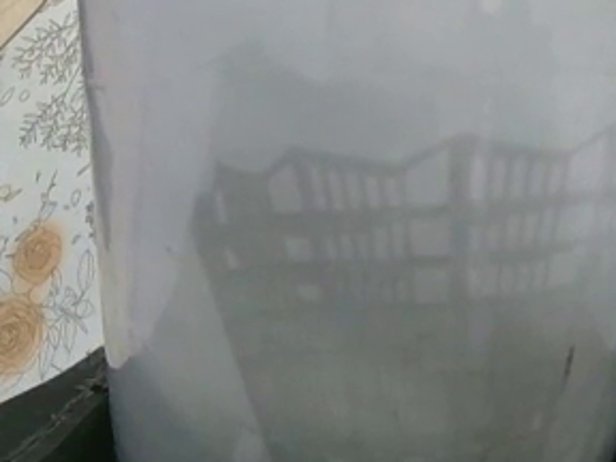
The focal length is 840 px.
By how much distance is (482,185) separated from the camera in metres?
0.065

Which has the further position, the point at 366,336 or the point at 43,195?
the point at 43,195

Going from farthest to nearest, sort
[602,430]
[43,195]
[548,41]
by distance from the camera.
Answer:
[43,195]
[602,430]
[548,41]

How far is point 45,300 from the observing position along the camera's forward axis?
1.349 feet

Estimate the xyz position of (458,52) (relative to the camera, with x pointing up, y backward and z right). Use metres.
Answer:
(0.013, -0.061, 0.011)

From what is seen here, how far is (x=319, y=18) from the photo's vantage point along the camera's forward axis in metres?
0.060

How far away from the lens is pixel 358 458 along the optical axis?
0.075m

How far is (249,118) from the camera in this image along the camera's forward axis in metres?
0.065

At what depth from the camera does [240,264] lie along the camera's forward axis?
0.231 feet

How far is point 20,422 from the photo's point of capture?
0.098 meters

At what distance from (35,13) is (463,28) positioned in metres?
0.459

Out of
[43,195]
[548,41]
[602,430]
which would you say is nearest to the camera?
[548,41]

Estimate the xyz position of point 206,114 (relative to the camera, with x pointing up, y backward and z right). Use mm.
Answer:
(9, -66, -8)

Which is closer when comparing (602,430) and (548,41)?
(548,41)

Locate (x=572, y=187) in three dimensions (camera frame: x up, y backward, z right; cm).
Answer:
(0.4, -6.7, 2.2)

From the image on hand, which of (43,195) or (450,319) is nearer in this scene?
(450,319)

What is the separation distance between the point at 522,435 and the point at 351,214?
2.9 cm

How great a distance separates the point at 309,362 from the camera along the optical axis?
0.072m

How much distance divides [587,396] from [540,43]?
0.124ft

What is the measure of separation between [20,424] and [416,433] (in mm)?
48

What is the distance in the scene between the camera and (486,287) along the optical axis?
69mm

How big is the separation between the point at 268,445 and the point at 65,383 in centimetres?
4.5
